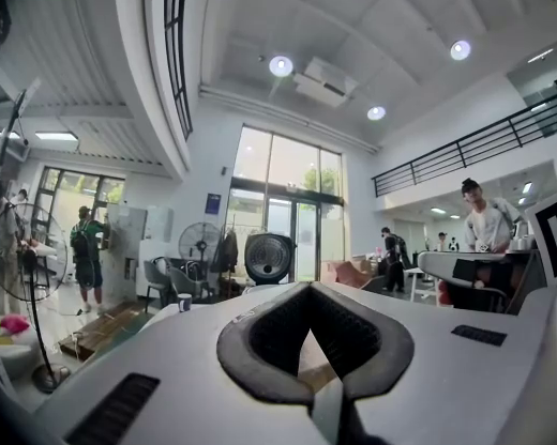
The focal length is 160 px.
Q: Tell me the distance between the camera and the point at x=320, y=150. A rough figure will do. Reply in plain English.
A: 5.1 m or so.
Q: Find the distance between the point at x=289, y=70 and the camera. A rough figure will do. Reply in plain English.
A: Its depth is about 2.7 m.
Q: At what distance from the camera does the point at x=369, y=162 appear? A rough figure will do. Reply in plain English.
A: The camera is 5.3 m from the point at x=369, y=162.
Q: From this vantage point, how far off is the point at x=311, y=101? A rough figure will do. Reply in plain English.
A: 4.3 m from the camera.
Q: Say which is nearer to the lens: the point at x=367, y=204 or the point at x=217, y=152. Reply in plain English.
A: Going with the point at x=217, y=152.
